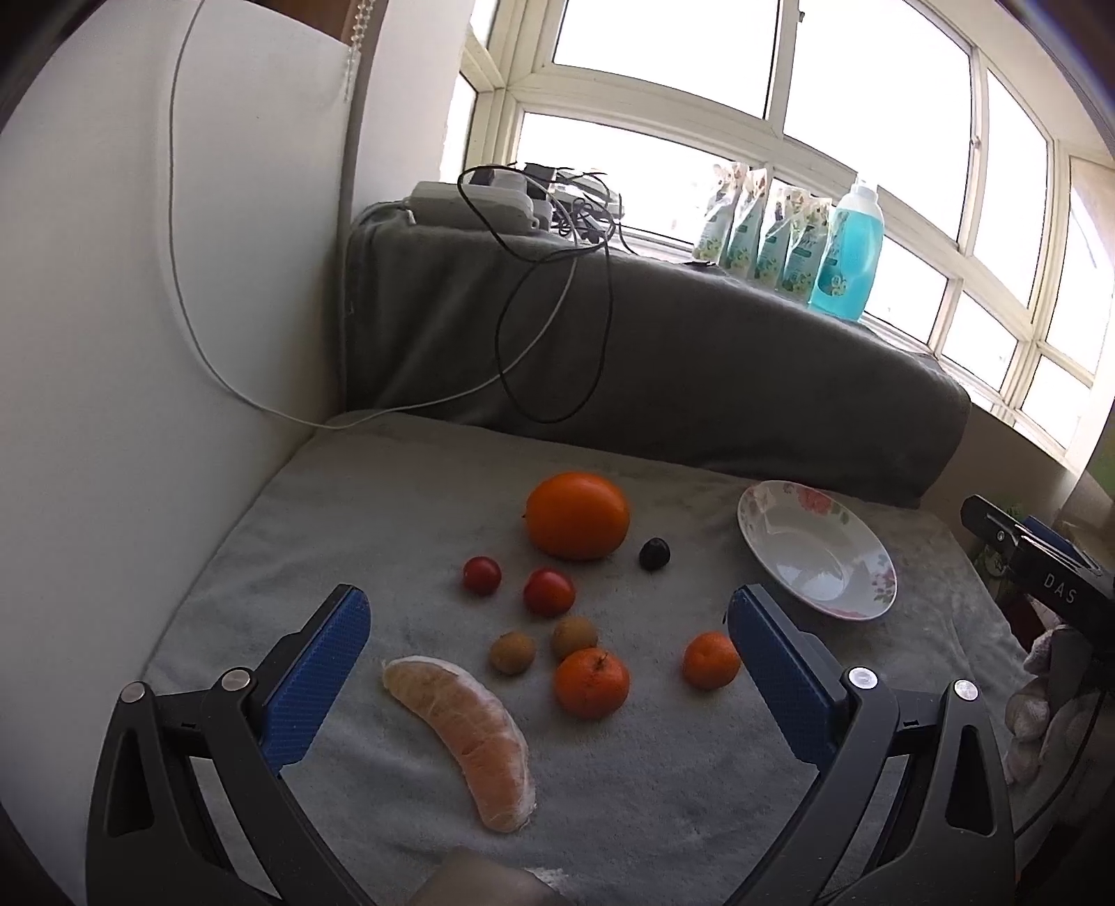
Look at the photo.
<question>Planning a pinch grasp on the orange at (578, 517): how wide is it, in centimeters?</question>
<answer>It's about 7.4 cm across.</answer>
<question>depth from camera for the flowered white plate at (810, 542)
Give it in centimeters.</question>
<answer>The camera is 36.1 cm from the flowered white plate at (810, 542).</answer>
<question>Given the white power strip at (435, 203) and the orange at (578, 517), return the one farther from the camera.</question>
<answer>The white power strip is more distant.</answer>
